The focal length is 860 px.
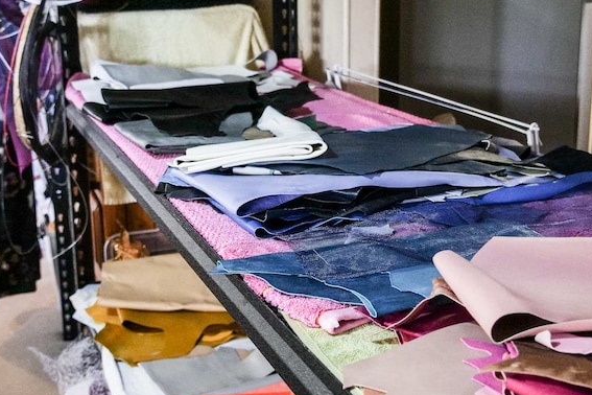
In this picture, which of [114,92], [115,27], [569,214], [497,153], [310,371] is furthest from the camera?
[115,27]

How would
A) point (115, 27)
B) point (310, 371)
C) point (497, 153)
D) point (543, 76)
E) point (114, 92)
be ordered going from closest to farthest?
point (310, 371)
point (497, 153)
point (114, 92)
point (115, 27)
point (543, 76)

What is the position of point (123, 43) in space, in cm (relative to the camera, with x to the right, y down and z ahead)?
(-42, -38, 212)

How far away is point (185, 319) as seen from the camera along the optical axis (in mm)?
1563

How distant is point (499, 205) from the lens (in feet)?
3.75

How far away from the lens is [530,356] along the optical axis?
0.61m

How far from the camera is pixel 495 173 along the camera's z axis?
124 centimetres

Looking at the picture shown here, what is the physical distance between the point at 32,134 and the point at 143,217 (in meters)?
0.41

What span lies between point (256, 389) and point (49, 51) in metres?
1.12

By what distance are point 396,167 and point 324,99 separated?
680mm

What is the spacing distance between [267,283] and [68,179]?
1399 millimetres

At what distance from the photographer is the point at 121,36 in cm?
212

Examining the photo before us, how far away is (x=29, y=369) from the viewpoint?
7.57 ft

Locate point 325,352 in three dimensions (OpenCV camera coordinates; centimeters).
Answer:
(3, 14, 75)

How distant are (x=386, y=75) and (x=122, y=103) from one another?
139cm

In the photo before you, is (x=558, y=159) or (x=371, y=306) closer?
(x=371, y=306)

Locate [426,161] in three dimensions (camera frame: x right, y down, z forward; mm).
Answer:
(189, -52, 1238)

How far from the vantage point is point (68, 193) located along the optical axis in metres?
2.18

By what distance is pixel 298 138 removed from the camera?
1.28 m

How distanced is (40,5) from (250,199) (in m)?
1.10

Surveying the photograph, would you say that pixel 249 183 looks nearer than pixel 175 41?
Yes

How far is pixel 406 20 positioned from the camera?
2.82 meters

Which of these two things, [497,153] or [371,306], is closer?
[371,306]
